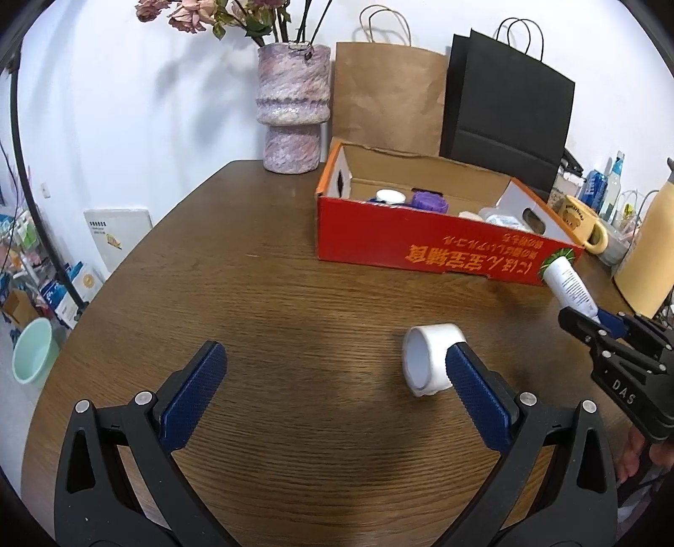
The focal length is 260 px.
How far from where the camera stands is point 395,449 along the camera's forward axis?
0.408ft

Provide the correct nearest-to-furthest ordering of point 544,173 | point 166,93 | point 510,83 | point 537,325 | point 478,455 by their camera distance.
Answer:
point 478,455 → point 537,325 → point 510,83 → point 544,173 → point 166,93

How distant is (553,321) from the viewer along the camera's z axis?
20.7 cm

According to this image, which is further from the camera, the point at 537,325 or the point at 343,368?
the point at 537,325

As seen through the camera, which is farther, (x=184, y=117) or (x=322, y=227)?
(x=184, y=117)

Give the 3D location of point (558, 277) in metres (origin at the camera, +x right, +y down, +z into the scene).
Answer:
(0.180, 0.009, 0.152)

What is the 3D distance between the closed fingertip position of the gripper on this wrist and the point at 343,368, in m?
0.052

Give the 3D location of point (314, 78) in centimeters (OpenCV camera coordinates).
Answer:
(-3.3, -29.6, 32.8)

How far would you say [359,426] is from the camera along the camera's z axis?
0.137 metres

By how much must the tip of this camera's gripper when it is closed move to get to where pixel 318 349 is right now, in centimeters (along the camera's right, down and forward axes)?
(-1.2, 2.4, 4.9)

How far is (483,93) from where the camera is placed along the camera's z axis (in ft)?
1.003

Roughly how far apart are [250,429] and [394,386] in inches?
3.88

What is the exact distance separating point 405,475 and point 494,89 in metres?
0.511

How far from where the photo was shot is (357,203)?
0.208m

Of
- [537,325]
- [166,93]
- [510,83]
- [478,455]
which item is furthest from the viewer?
[166,93]

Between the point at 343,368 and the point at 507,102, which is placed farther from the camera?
the point at 507,102

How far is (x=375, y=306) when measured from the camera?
0.216 meters

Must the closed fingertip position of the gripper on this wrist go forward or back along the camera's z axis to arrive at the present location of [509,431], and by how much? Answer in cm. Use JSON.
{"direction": "back", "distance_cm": 8.0}

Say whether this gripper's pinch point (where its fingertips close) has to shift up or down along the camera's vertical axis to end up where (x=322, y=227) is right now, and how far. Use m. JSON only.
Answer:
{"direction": "up", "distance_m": 0.070}

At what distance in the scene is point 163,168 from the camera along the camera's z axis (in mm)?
542

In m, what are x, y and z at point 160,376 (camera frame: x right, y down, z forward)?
(-0.126, 0.079, 0.144)

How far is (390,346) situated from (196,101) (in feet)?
2.007

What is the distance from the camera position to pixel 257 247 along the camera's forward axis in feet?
0.879

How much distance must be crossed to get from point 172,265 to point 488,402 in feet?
0.926

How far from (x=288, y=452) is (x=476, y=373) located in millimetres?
113

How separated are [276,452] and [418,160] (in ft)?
1.389

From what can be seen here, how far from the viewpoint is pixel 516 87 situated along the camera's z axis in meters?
0.281
